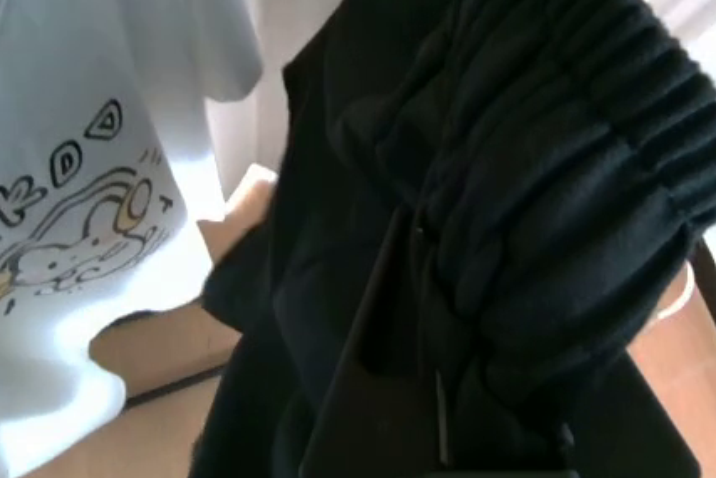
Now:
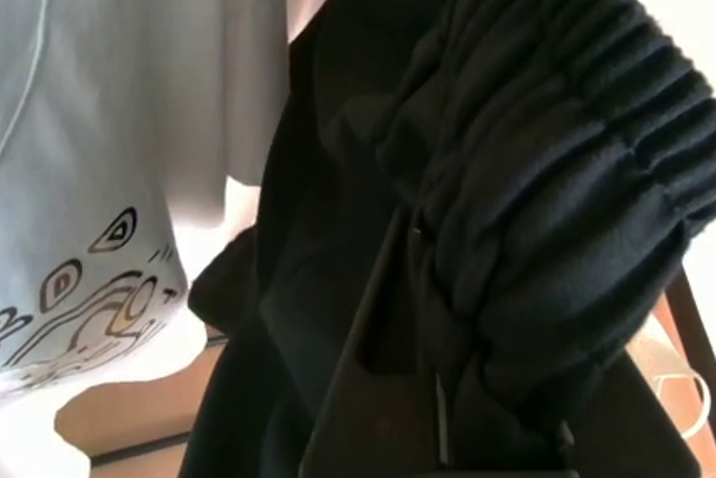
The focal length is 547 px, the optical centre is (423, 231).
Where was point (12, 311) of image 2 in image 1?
[30, 180]
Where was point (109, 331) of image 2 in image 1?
[116, 227]
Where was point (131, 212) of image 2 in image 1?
[115, 104]
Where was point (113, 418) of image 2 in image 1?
[147, 360]
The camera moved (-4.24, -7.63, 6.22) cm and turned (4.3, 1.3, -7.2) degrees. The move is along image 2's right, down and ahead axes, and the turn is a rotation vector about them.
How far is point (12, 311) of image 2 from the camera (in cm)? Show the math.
In image 1: (30, 180)
Lens distortion: small
With the camera's turn undone = (30, 180) rotated by (-4.3, -1.3, 7.2) degrees = (21, 171)
Disparity in y = 171 - 311 = -140 px
Pixels from centre = 171 - 231 = -60 px
Depth = (focal length · move down - pixels from centre · move ahead) / disparity = (547 · (-7.63) - (-60) · 6.22) / (-140) = (-4173.61 - (-373.2)) / (-140) = -3800.41 / (-140) = 27.1 cm
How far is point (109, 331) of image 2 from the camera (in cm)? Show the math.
In image 1: (116, 227)
Lens distortion: small
With the camera's turn undone = (116, 227) rotated by (-4.3, -1.3, 7.2) degrees = (100, 228)
Disparity in y = 228 - 331 = -103 px
Pixels from centre = 228 - 231 = -3 px
Depth = (focal length · move down - pixels from centre · move ahead) / disparity = (547 · (-7.63) - (-3) · 6.22) / (-103) = (-4173.61 - (-18.66)) / (-103) = -4154.95 / (-103) = 40.3 cm
